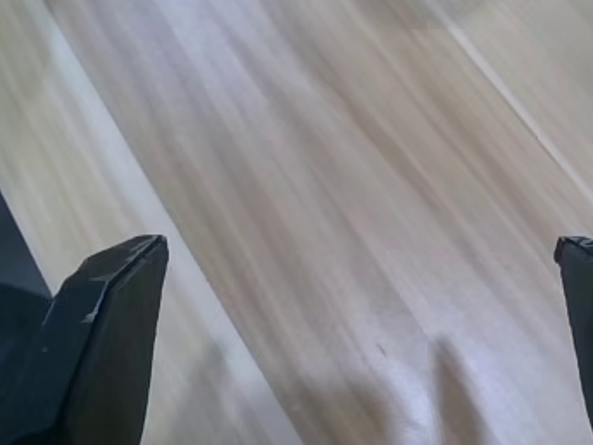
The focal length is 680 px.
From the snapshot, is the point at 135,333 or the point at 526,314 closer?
the point at 135,333

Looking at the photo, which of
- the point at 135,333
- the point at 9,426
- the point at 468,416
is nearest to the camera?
the point at 9,426

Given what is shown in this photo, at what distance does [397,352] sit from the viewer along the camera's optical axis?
235mm

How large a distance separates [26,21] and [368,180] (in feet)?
0.539

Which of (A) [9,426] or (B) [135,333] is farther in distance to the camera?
(B) [135,333]

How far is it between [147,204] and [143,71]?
2.31 inches

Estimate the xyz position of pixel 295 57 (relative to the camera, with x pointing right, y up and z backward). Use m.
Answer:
(0.000, 0.067, -0.276)

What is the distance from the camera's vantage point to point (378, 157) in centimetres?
25.9

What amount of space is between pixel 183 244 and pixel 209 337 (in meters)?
0.037

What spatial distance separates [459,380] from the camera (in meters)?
0.230

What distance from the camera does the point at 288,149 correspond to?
264 mm

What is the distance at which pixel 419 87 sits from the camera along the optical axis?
10.48 inches

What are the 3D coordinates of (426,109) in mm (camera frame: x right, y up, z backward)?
(51, 44, -263)

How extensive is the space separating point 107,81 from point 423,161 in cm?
13.3

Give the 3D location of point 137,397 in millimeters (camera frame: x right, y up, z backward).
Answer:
(-25, -27, -106)

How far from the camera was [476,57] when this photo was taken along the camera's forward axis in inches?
10.54

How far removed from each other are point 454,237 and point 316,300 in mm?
55

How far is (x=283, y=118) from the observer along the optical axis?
26.8cm

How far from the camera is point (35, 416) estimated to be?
7.8cm

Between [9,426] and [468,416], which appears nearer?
[9,426]

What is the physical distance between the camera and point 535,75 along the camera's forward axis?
0.861 feet

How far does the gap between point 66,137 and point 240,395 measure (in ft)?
0.411

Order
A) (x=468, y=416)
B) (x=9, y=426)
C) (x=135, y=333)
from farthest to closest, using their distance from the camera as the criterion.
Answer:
(x=468, y=416) > (x=135, y=333) > (x=9, y=426)
